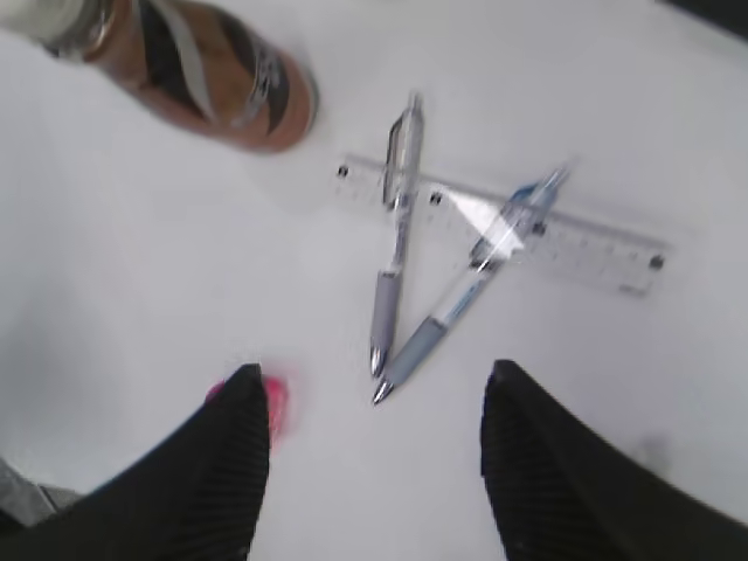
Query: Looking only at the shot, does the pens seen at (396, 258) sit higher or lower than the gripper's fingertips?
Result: The pens seen at (396, 258) is higher in the shot.
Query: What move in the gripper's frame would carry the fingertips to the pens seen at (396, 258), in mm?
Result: It's 15mm to the right, 44mm down and 158mm forward.
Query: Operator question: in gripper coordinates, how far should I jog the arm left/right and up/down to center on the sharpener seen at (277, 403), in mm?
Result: Move 47mm to the left and 122mm down.
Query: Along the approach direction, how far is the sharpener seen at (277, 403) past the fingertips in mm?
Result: 147mm.
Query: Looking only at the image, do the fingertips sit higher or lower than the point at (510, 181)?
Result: The fingertips are lower in the image.
